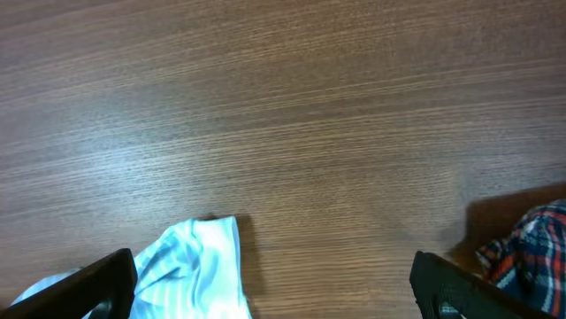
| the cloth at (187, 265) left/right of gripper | left |
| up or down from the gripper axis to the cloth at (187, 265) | down |
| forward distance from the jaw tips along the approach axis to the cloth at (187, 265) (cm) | 10.0 |
